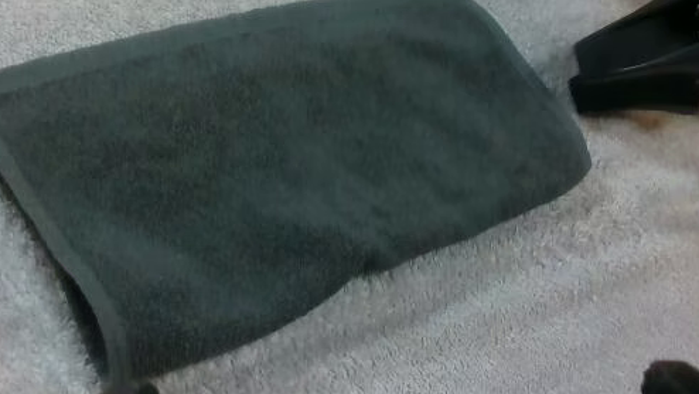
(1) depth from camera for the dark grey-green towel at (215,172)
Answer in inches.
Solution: Approximately 15.5 in.
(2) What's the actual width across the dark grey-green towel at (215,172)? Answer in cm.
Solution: Approximately 14.9 cm.
